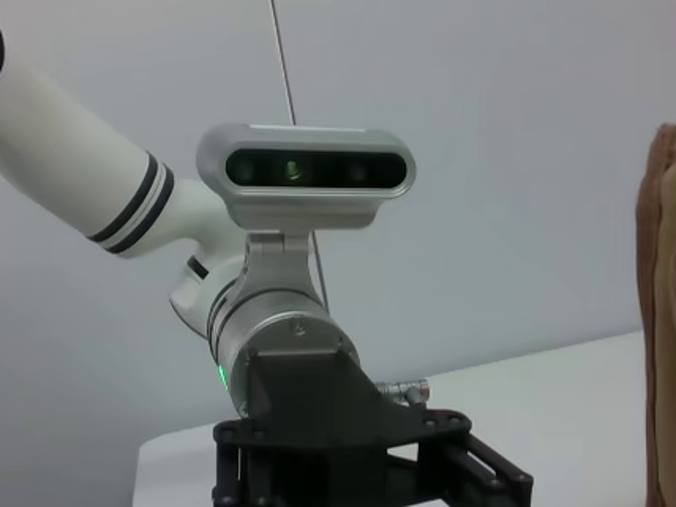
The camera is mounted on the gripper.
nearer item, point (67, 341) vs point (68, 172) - point (68, 172)
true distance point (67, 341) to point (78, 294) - 0.043 m
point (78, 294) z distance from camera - 0.846 m
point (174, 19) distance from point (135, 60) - 0.049 m
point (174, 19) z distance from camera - 0.837 m
